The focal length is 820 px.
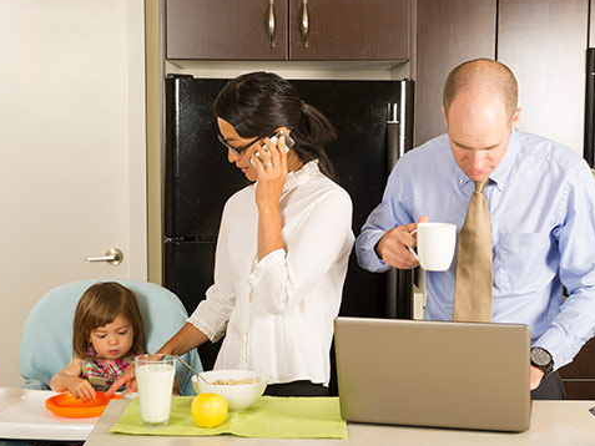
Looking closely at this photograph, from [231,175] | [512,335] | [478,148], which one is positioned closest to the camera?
[512,335]

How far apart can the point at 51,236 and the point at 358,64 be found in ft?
4.47

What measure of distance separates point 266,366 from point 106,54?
5.75 feet

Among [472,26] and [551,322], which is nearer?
[551,322]

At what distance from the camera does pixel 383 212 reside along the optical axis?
6.84 ft

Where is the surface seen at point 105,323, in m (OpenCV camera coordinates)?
(-0.54, 0.28, 2.30)

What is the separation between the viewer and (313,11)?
291 cm

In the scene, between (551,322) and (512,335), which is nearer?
(512,335)

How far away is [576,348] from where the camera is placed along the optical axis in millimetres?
1679

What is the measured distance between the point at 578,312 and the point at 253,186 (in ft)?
2.68

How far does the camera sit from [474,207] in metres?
1.88

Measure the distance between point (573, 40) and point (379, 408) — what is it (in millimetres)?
2025

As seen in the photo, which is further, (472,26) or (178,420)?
(472,26)

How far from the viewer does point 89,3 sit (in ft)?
10.3

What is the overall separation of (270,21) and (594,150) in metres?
1.26

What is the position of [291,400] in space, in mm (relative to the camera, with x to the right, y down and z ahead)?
(-13, 360, 1651)

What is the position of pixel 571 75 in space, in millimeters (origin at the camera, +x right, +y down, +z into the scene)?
(1003, -540, 3000)

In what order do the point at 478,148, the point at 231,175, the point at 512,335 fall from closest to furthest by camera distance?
1. the point at 512,335
2. the point at 478,148
3. the point at 231,175

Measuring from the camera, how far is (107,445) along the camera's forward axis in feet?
4.50

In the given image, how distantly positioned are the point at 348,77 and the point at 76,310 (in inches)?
61.7

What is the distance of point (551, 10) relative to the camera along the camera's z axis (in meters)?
2.98

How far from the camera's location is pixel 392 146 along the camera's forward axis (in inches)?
110

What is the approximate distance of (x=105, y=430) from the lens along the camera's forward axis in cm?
145
